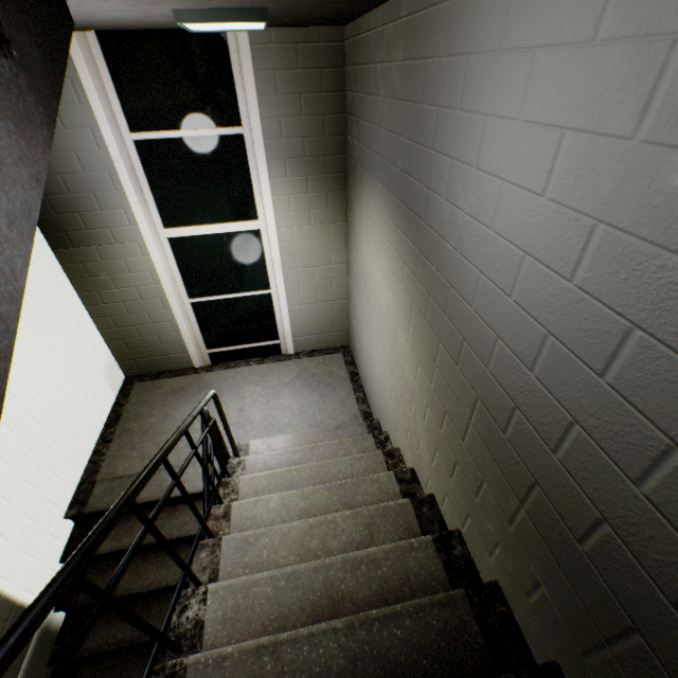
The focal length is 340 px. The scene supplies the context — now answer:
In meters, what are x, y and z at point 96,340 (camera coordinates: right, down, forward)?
(-2.81, 0.02, 3.93)

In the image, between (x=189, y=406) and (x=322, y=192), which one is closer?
(x=322, y=192)

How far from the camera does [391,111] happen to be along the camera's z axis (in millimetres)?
2016

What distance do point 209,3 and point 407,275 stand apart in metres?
1.76

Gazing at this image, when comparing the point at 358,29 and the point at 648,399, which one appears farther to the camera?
the point at 358,29

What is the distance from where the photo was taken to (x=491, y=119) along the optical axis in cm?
114

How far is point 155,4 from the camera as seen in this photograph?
171cm

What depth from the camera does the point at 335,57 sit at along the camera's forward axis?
9.45 ft

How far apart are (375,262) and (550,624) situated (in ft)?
7.75

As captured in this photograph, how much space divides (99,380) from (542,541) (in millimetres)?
4370

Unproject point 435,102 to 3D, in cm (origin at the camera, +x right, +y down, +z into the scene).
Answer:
(42, -104, 149)

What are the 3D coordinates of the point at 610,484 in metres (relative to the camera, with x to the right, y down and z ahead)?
(0.70, 0.38, 0.88)

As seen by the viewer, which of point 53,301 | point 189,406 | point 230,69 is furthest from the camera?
point 189,406

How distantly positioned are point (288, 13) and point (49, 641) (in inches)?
192

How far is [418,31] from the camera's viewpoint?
5.08 feet

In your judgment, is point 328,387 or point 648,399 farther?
point 328,387

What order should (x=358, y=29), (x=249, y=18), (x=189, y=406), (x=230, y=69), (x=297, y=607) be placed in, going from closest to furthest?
(x=297, y=607)
(x=249, y=18)
(x=358, y=29)
(x=230, y=69)
(x=189, y=406)

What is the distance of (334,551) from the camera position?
196cm

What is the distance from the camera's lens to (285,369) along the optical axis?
4469mm

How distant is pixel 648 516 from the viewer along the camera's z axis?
2.58ft

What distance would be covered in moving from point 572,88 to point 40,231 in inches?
166

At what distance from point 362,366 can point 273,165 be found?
2.32m

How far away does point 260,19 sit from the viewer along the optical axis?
1931mm
